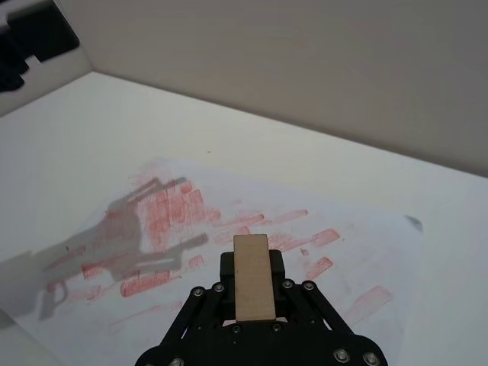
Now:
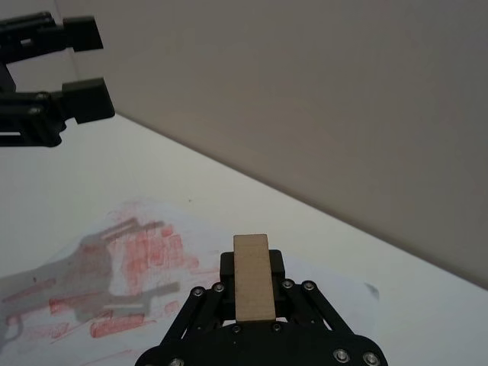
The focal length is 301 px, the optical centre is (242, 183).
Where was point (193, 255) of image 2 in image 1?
[214, 208]
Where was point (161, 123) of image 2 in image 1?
[171, 80]
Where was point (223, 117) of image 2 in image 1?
[231, 58]
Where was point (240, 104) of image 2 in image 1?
[245, 40]
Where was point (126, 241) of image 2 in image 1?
[148, 202]
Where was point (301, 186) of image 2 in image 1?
[325, 120]
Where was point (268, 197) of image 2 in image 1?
[290, 138]
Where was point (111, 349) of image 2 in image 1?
[141, 306]
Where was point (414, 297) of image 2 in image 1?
[466, 225]
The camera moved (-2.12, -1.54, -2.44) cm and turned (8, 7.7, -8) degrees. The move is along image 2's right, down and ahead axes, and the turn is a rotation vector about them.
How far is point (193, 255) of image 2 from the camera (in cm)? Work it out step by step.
Same point in image 1: (214, 208)
Lens distortion: small
Corrected for the turn = (214, 208) rotated by (-8, -7.7, 8) degrees = (165, 245)
Parallax in x = 165 - 193 = -28 px
Pixels from centre = 165 - 242 = -77 px
Depth = (focal length * move right - pixels from centre * move ahead) / parallax = (301 * (-2.12) - (-77) * (-2.44)) / (-28) = (-638.12 - 187.88) / (-28) = -826 / (-28) = 29.5 cm
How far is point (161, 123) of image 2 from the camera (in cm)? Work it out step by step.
Same point in image 1: (171, 80)
Lens distortion: small
Corrected for the turn = (171, 80) rotated by (-8, -7.7, 8) degrees = (143, 111)
Parallax in x = 143 - 161 = -18 px
Pixels from centre = 143 - 242 = -99 px
Depth = (focal length * move right - pixels from centre * move ahead) / parallax = (301 * (-2.12) - (-99) * (-2.44)) / (-18) = (-638.12 - 241.56) / (-18) = -879.68 / (-18) = 48.9 cm
